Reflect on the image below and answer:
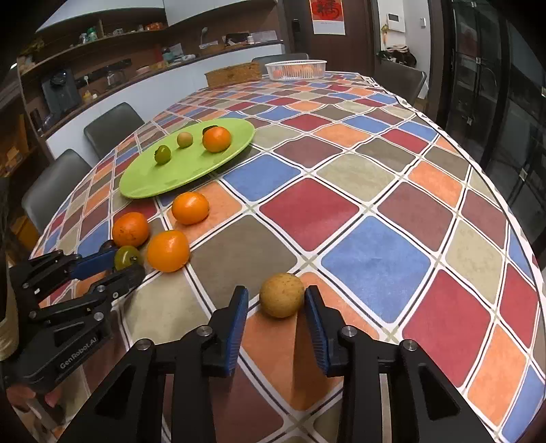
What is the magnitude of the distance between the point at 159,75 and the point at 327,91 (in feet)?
4.801

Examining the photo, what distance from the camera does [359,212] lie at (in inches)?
6.79

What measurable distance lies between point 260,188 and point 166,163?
186mm

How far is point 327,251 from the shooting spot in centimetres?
15.2

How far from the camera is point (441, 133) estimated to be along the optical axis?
269 mm

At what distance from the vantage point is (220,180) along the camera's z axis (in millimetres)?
230

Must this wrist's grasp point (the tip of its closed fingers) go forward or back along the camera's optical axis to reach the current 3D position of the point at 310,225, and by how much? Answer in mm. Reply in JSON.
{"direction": "forward", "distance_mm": 41}

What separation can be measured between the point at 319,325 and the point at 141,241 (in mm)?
174

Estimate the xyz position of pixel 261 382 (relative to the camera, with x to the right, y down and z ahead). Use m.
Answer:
(-0.009, 0.084, 0.099)

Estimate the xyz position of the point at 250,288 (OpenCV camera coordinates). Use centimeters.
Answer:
(-1.8, 3.7, 14.0)

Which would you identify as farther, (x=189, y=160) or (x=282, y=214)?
(x=189, y=160)

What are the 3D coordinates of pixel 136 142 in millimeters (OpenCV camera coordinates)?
(-388, -256, 448)

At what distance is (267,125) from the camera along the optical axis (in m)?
0.326

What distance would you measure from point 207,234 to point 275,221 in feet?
0.198

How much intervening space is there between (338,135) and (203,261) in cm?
24.9

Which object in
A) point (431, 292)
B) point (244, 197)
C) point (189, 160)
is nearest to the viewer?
point (431, 292)

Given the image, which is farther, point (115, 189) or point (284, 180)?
point (115, 189)

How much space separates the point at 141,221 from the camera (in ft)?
0.557

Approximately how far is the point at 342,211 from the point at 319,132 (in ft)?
0.567

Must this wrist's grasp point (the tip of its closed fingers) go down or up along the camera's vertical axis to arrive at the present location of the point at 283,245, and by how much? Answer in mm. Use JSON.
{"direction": "up", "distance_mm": 28}

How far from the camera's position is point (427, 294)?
116 millimetres

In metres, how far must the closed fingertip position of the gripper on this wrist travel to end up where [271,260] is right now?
0.030

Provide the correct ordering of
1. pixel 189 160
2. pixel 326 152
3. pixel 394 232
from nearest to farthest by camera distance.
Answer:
pixel 394 232
pixel 326 152
pixel 189 160

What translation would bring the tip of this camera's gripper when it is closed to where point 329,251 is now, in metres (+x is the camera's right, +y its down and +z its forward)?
(0.038, -0.024, 0.022)

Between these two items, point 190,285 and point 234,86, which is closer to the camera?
point 190,285

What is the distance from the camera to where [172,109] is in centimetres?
65.8

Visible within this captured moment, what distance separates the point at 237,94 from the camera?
1.863ft
